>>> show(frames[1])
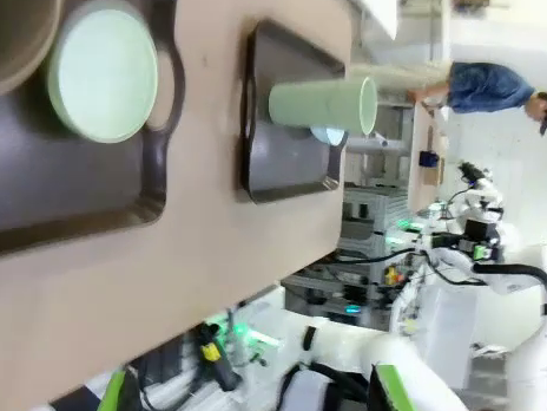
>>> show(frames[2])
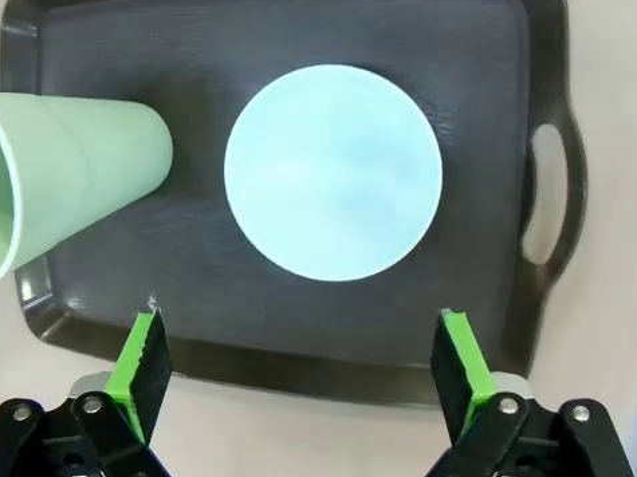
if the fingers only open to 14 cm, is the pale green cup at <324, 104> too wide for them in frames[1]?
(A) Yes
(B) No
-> (B) No
